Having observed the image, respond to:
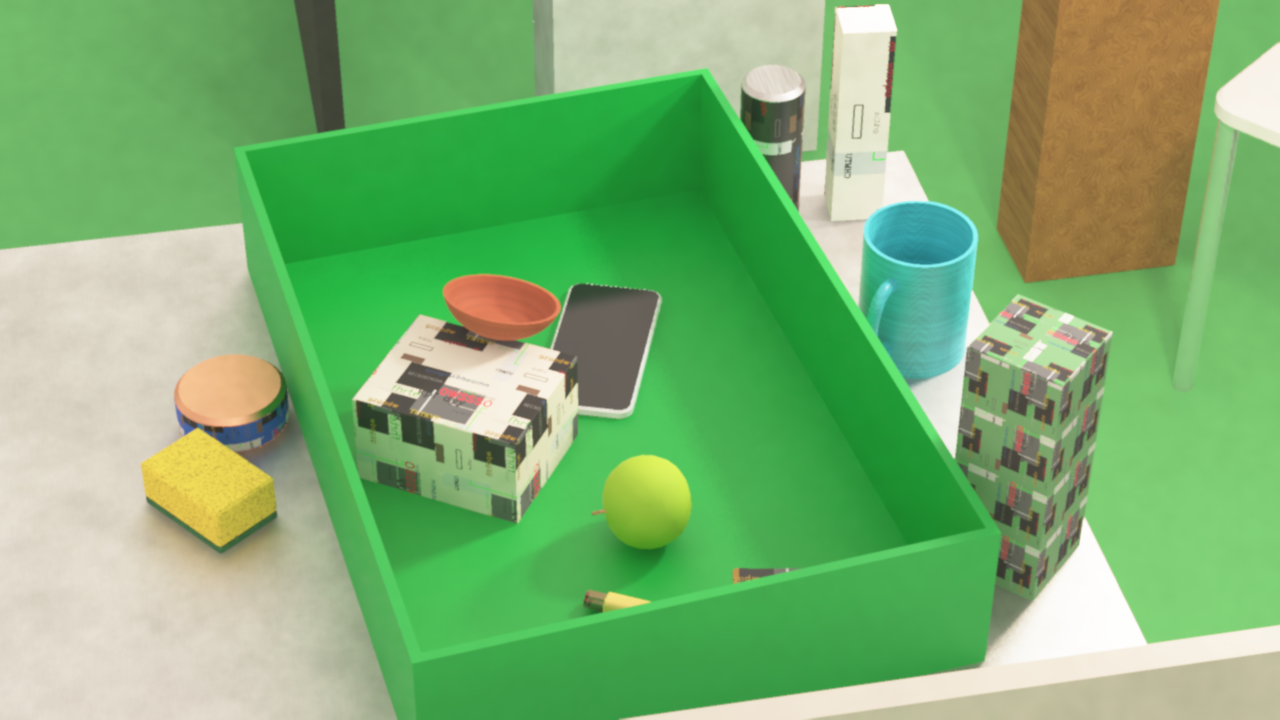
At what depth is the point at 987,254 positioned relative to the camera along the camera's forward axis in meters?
3.69

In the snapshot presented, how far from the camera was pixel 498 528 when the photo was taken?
1.86 meters

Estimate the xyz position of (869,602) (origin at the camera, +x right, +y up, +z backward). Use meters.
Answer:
(0.152, -0.161, -1.684)

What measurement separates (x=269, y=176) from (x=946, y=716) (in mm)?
819

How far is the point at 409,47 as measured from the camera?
411.9cm

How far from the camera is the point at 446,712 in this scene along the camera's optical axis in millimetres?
1623

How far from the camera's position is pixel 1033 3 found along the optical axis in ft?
11.29

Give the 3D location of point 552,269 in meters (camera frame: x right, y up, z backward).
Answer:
(-0.072, 0.075, -2.103)

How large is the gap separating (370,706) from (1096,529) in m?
1.69

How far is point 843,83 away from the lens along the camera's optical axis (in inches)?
81.72

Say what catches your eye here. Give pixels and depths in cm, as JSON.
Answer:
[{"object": "box", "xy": [466, 418], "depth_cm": 183.4}, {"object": "phone", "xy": [607, 344], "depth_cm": 201.2}]

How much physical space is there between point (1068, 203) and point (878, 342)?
5.826 feet

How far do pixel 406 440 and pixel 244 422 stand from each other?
0.14 meters

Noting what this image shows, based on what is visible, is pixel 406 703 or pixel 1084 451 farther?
pixel 1084 451

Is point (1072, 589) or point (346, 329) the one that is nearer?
point (1072, 589)

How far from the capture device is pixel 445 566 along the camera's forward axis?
1.82 m

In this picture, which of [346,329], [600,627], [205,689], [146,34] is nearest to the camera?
[600,627]

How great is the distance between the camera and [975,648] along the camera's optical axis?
5.731ft
